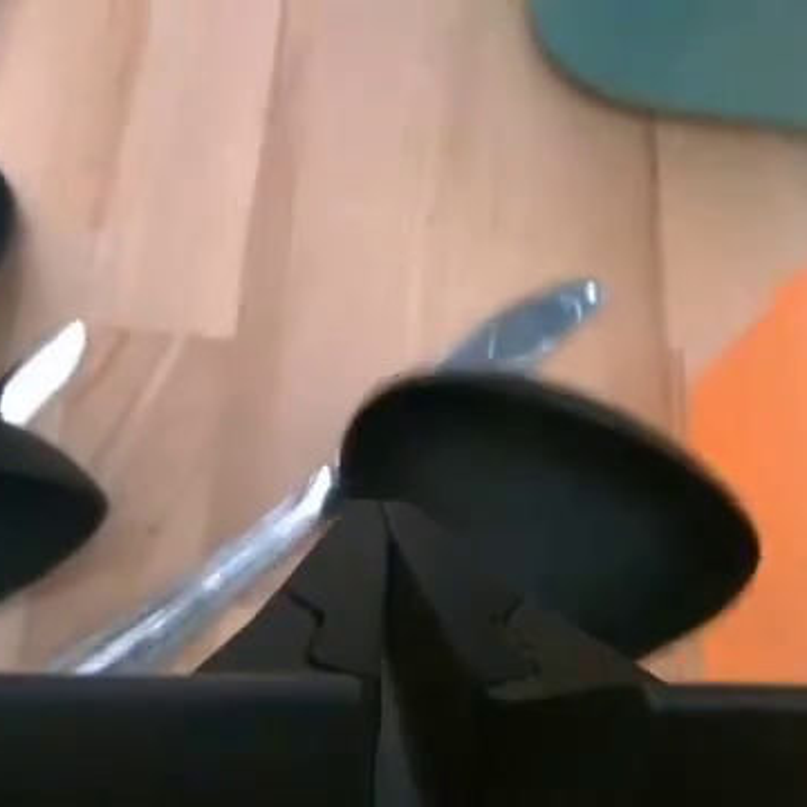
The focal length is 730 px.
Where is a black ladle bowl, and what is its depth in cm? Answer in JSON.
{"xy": [563, 505], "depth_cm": 16.8}
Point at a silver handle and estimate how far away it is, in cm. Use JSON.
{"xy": [182, 601], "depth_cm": 19.8}
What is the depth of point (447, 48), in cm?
26.2
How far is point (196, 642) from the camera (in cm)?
19.8
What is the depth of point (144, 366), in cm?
22.0
